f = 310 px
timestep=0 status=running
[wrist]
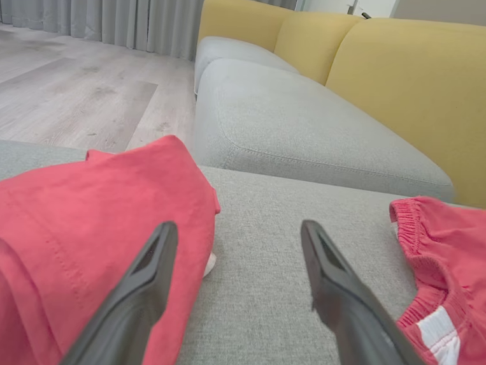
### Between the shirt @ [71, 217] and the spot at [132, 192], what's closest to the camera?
The shirt @ [71, 217], by the look of it.

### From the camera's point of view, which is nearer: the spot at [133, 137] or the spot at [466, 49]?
It's the spot at [466, 49].

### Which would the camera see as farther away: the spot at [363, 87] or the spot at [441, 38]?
The spot at [363, 87] sits farther back.

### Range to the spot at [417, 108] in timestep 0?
93.2 cm, roughly.

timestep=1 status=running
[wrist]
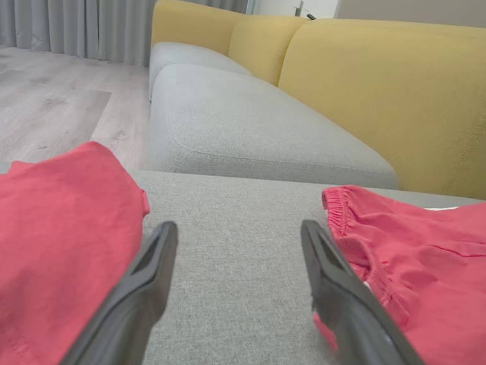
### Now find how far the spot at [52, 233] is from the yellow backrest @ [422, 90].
roughly 86.0 cm

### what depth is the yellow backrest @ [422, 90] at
That's 78.1 cm.

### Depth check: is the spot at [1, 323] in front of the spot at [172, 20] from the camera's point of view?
yes

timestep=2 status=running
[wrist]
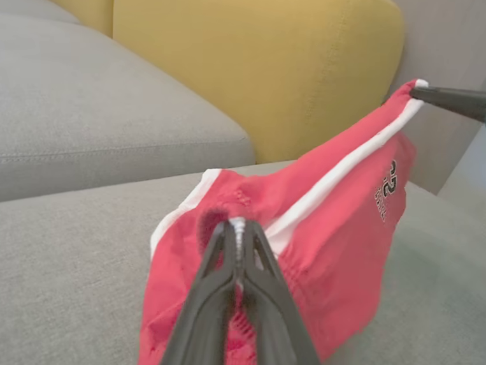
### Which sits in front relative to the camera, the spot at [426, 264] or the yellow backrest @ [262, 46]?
The spot at [426, 264], it seems.

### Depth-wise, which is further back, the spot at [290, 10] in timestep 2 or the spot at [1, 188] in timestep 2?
My answer is the spot at [290, 10] in timestep 2.

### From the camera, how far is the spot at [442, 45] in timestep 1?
Close to 76.0 cm.

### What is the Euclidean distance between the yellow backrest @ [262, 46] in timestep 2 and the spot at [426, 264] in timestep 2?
Around 58.4 cm, point to point.

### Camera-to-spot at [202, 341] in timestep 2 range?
Approximately 6.1 cm.

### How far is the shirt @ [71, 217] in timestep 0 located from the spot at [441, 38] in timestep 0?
It's about 110.4 cm.

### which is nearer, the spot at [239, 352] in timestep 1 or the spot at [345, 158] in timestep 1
The spot at [239, 352] in timestep 1 is closest.

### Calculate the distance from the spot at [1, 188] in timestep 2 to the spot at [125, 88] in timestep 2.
About 33.4 cm.

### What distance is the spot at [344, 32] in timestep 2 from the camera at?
Approximately 62.5 cm.

